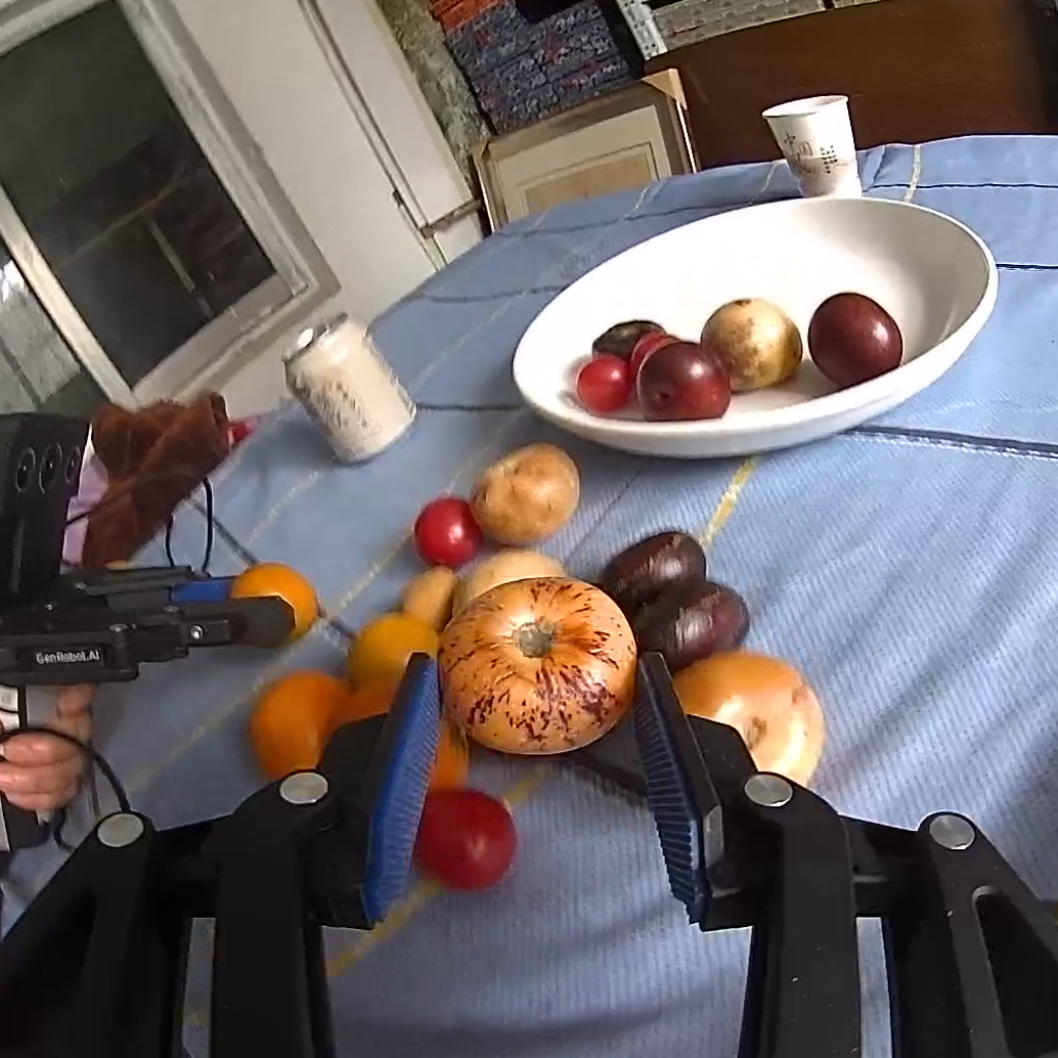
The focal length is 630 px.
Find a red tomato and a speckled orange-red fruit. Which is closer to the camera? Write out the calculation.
Red tomato: at (465, 838), depth ≈ 14.8 cm
Speckled orange-red fruit: at (538, 666), depth ≈ 11.5 cm
Comparison: 11.5 < 14.8
Closer: speckled orange-red fruit
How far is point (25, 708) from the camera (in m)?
0.196
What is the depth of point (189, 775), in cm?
23.7
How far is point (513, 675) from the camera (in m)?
0.114
